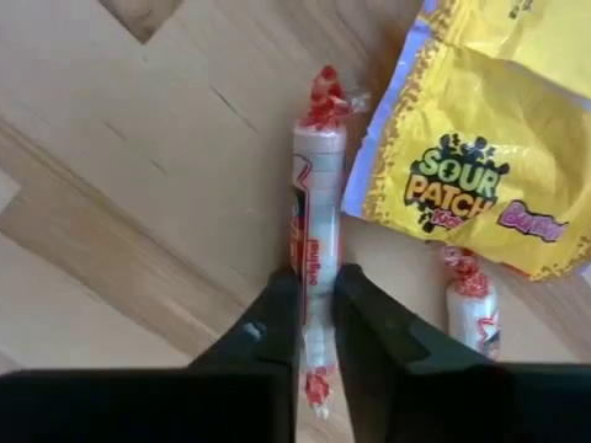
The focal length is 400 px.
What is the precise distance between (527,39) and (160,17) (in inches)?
2.99

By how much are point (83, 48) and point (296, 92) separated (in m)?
0.046

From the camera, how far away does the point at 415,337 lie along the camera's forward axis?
68 mm

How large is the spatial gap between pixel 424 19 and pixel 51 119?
82mm

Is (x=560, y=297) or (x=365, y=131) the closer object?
(x=365, y=131)

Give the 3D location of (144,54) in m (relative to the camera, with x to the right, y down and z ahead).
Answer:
(-0.032, -0.036, 0.084)

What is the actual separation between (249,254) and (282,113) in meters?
0.036

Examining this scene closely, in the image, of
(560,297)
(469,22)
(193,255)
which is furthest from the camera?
(560,297)

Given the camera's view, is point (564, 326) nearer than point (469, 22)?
No

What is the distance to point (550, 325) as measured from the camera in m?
0.125

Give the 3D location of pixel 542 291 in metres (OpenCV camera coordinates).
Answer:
(0.073, 0.021, 0.120)

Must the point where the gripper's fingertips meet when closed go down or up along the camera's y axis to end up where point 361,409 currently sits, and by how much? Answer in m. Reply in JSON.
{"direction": "down", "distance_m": 0.020}

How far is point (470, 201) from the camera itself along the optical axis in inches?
3.68

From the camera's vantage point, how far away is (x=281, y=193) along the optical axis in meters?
0.099

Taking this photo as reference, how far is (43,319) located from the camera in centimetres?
10.3

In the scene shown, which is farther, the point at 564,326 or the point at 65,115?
the point at 564,326

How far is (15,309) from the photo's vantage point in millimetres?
101

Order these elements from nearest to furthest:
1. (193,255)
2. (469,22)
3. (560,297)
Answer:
1. (469,22)
2. (193,255)
3. (560,297)

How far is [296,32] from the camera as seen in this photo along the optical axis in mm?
87

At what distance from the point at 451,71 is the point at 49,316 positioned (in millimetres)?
113

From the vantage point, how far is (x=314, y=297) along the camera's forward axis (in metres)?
0.099

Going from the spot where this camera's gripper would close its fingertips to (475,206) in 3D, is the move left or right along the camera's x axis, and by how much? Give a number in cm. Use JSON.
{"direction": "right", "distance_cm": 3.4}

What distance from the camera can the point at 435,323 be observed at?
11.9 cm

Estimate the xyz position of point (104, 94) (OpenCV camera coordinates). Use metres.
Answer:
(-0.042, -0.028, 0.086)

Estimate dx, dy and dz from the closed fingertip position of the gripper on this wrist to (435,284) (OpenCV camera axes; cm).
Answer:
(3.2, 0.0, 0.5)

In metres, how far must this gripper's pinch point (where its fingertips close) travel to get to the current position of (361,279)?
0.016

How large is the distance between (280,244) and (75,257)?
0.051 meters
